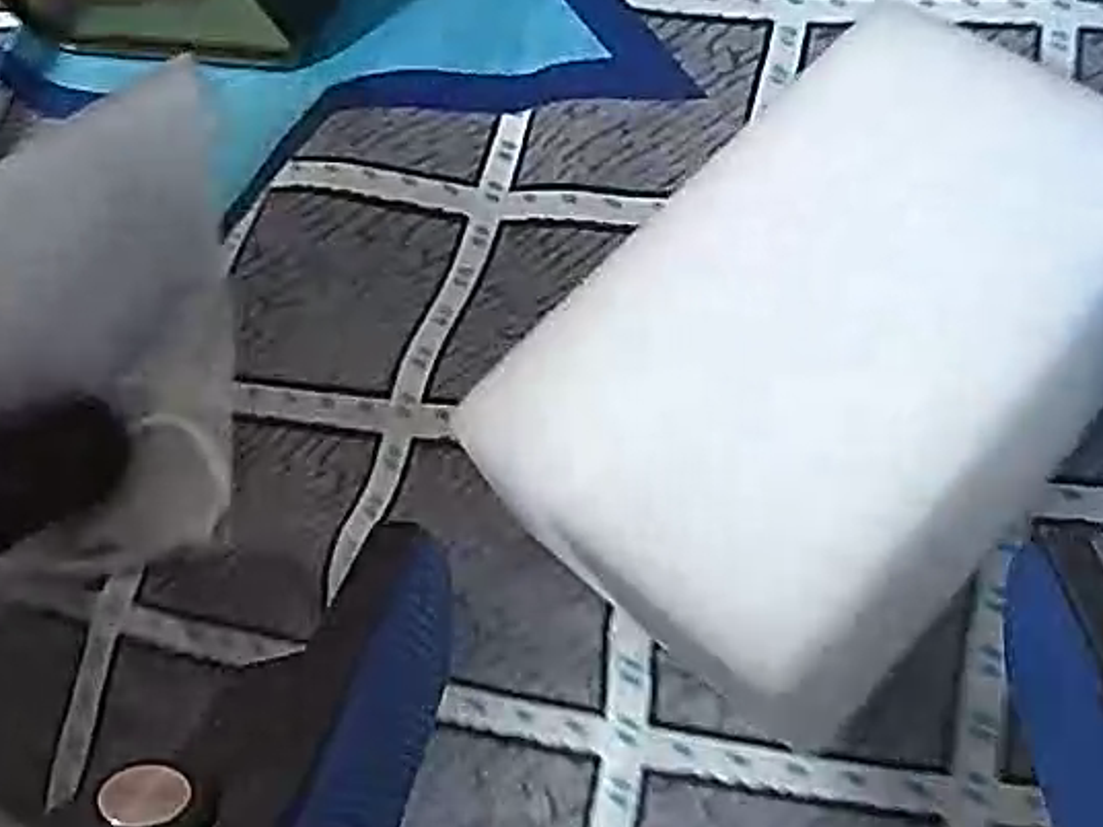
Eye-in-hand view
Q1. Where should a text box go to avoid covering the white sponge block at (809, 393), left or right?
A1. Left

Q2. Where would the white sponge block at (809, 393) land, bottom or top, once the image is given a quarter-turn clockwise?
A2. Bottom

